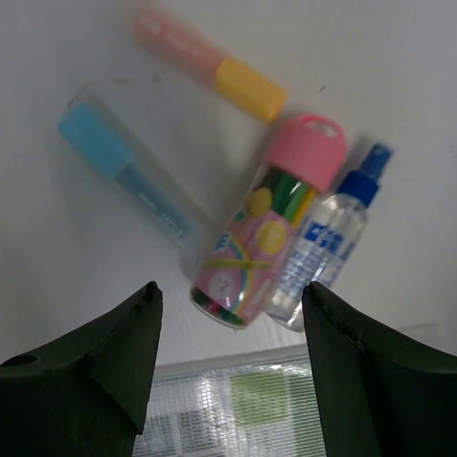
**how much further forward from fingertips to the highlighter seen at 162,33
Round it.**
16 cm

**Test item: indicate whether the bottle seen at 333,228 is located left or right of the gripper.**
right

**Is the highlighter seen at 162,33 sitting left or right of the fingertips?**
left

